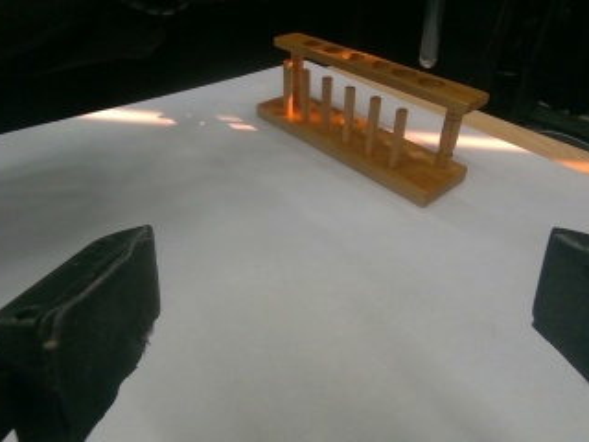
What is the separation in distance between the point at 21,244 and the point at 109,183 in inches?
3.56

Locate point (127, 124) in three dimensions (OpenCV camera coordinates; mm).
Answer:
(-190, -111, 462)

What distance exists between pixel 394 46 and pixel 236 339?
1545 millimetres

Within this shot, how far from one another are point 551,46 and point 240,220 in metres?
1.558

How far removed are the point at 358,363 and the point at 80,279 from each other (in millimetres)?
191

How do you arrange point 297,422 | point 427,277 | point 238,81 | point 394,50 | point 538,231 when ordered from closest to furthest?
1. point 297,422
2. point 427,277
3. point 538,231
4. point 238,81
5. point 394,50

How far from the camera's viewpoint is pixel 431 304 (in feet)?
0.858

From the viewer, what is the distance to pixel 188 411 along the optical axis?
0.208 metres

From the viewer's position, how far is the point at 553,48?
1.511 metres

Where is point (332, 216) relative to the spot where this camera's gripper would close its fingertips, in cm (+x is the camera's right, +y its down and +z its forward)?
(2.0, -1.0, 22.1)

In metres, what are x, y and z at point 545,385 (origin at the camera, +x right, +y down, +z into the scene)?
(0.139, 0.091, 0.217)

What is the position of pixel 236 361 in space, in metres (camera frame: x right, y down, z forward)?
(-0.033, 0.081, 0.230)

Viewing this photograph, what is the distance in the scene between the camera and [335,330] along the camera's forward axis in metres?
0.246

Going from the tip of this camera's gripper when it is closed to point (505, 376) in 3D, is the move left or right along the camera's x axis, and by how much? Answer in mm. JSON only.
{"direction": "right", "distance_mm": 107}

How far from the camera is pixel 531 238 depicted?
12.29 inches

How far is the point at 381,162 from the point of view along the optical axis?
0.373 meters

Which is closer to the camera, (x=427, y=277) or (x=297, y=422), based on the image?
(x=297, y=422)

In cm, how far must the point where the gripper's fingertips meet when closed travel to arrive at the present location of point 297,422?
13.3

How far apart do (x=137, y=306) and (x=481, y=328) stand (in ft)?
0.752

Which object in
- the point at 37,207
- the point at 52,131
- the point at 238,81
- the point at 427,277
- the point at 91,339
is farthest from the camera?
the point at 238,81

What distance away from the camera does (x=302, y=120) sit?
1.429 ft

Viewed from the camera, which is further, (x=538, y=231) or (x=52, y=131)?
(x=52, y=131)

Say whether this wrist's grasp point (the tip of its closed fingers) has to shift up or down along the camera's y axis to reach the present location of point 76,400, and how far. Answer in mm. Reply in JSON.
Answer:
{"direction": "down", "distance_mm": 21}

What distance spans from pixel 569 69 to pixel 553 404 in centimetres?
213.9

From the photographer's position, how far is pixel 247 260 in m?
0.294

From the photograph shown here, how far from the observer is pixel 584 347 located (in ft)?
0.244
